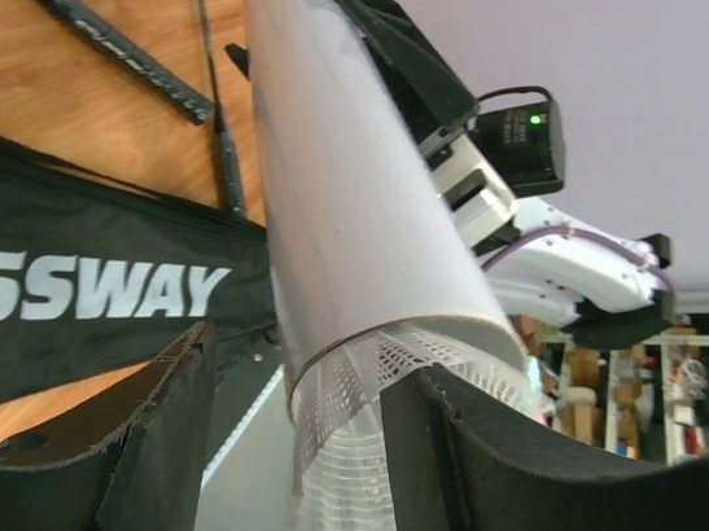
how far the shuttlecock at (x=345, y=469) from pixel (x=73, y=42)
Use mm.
438 mm
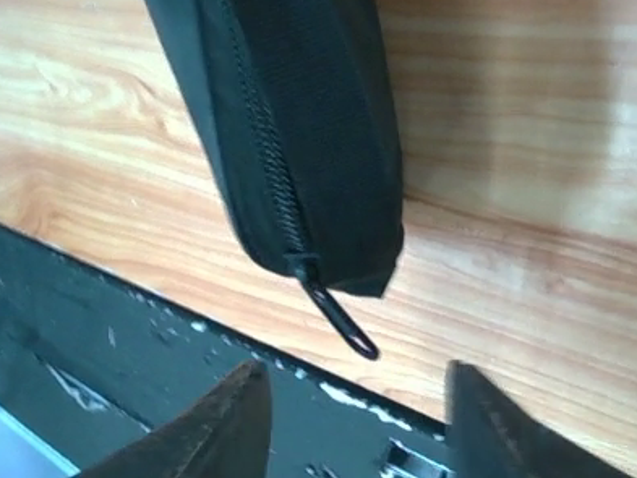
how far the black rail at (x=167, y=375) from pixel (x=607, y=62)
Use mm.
225 mm
